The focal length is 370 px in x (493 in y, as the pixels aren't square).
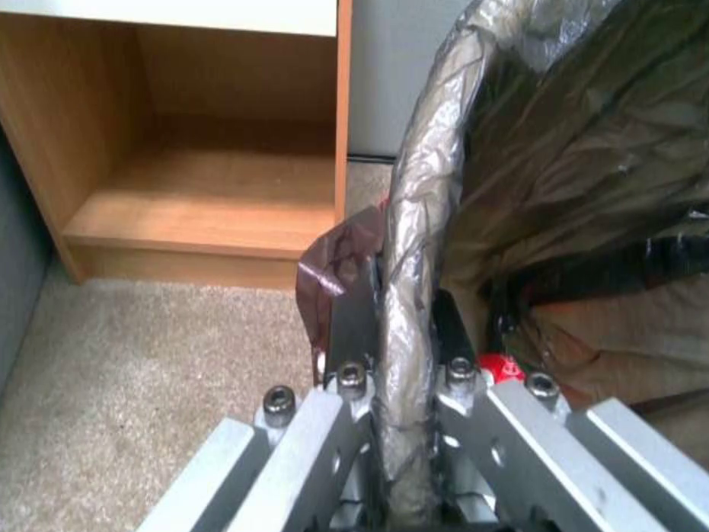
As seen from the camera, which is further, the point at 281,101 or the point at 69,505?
the point at 281,101

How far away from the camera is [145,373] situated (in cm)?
44.6

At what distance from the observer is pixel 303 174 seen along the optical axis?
0.618 metres

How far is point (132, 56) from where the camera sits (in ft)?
2.089

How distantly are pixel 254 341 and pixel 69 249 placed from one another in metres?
0.273

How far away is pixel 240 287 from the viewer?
543 millimetres

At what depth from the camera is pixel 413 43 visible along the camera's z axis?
649 millimetres

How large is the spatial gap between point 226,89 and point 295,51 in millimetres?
141

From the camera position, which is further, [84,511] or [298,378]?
[298,378]

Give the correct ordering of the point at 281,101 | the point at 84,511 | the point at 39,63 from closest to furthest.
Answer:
the point at 84,511, the point at 39,63, the point at 281,101

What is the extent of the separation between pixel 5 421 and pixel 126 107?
39.2 centimetres

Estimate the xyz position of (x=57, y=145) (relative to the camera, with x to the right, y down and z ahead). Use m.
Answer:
(-0.381, -0.115, 0.479)

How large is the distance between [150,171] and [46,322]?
0.215 m

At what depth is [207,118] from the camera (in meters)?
0.711

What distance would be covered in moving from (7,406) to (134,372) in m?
0.123

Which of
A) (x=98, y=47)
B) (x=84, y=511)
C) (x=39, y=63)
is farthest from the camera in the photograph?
(x=98, y=47)

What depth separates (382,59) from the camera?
66.7cm

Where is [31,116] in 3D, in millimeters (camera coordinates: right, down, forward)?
(-379, -131, 439)

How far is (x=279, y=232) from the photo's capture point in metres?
0.526

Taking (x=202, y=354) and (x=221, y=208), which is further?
(x=221, y=208)

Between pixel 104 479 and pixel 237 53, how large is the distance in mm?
528

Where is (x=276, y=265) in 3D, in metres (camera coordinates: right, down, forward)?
(-0.109, 0.000, 0.530)

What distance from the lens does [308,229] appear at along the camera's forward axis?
0.532 m
